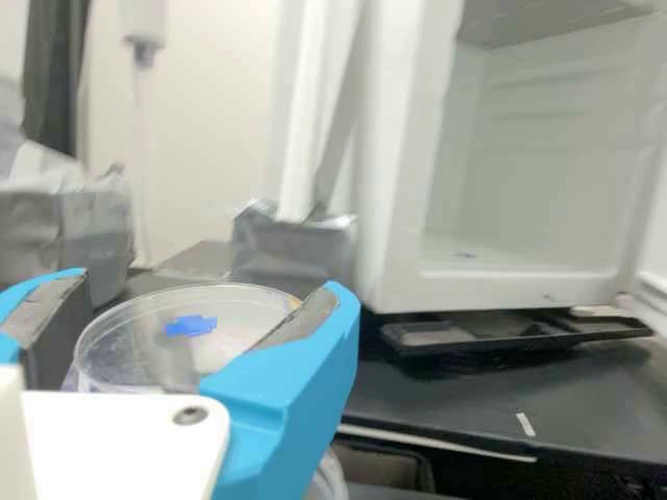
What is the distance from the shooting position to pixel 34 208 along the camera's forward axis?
14.89 inches

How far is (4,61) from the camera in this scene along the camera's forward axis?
95.9 cm

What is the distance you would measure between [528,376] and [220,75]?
0.96 metres

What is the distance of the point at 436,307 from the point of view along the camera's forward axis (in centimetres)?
39.7

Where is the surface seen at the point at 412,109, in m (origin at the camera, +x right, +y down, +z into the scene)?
(0.057, -0.107, 0.346)

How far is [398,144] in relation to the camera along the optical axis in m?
0.35

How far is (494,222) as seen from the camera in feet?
2.10

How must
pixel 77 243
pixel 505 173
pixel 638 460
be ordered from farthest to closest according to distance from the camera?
1. pixel 505 173
2. pixel 77 243
3. pixel 638 460

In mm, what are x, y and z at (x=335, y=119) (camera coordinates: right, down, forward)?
(-3, -125, 434)

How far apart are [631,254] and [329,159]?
333 mm

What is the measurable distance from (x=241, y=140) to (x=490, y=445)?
95.5cm

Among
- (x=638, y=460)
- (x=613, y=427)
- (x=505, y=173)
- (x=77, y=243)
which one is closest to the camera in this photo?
(x=638, y=460)

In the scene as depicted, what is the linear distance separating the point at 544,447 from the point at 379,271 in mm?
163

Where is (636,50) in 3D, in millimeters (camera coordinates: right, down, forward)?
(315, -211, 485)

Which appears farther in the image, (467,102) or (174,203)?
(174,203)

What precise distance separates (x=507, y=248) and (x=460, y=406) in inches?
12.67

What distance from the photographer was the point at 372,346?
407 millimetres

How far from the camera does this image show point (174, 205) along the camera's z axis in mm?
1138

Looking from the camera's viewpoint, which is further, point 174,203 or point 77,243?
point 174,203

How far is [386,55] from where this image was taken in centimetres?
36.6

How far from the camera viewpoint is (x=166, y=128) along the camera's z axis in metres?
1.11

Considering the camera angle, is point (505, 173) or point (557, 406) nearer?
point (557, 406)

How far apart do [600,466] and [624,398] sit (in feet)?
0.33
